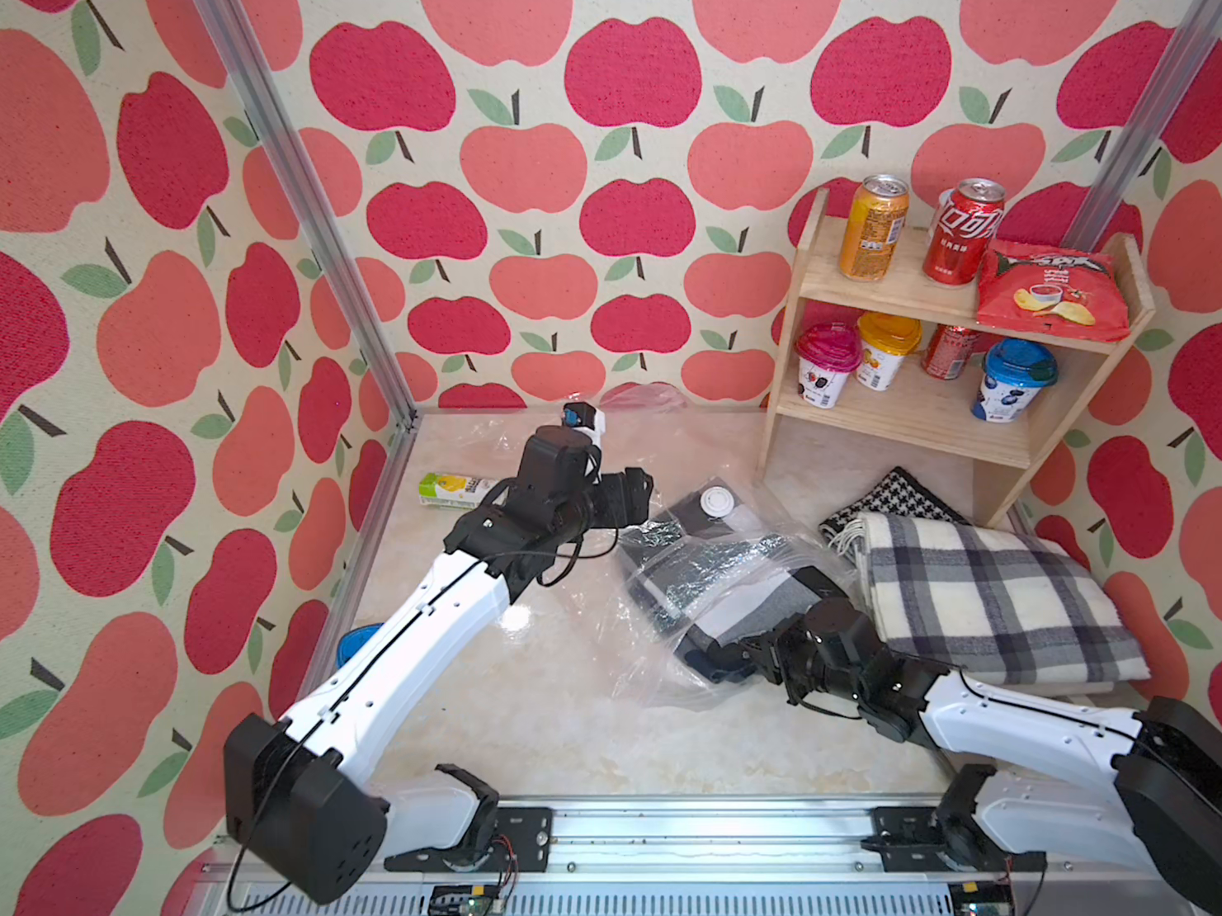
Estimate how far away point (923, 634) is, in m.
0.836
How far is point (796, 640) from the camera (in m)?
0.764
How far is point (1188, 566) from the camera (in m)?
0.783
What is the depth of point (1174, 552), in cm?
79.7
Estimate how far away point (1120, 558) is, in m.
0.889
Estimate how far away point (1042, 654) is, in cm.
81.9
